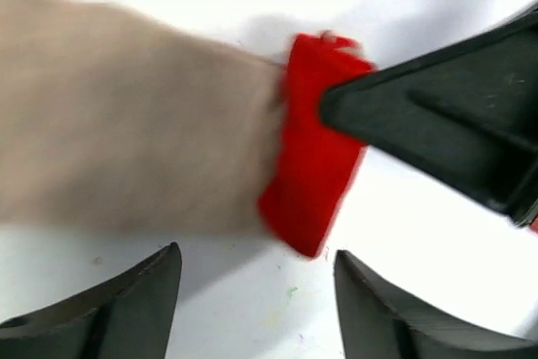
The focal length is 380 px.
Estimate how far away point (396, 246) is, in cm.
25.8
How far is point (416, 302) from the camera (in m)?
0.093
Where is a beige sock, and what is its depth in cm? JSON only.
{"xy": [101, 123], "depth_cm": 14.3}
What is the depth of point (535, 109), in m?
0.125
